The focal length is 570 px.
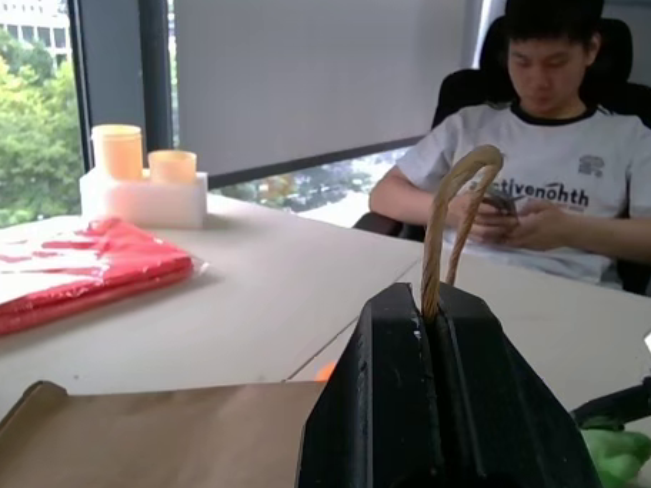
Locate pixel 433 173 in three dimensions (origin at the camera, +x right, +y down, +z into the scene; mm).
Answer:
(222, -145, 1156)

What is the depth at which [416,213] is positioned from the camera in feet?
3.73

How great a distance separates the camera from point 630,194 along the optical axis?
99.3 centimetres

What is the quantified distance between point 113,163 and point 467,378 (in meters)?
0.72

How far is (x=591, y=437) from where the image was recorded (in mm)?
306

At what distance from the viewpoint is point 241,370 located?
1.498 ft

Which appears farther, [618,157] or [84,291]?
[618,157]

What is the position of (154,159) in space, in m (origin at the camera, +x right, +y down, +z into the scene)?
(-0.217, -0.108, 0.740)

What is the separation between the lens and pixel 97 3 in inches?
40.88

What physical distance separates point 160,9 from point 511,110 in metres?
0.67

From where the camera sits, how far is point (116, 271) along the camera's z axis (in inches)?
21.69

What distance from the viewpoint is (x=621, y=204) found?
99.6 cm

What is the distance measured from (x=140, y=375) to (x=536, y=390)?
0.42 meters

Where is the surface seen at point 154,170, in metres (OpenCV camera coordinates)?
(-0.216, -0.093, 0.737)

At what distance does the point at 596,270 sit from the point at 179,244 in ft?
2.35

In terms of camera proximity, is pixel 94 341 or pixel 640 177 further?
pixel 640 177

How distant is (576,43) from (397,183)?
17.05 inches

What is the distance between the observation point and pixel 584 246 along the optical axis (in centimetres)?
96.4

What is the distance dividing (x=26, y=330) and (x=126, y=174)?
0.923 feet

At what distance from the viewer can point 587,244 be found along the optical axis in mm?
961

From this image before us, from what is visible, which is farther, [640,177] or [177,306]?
[640,177]
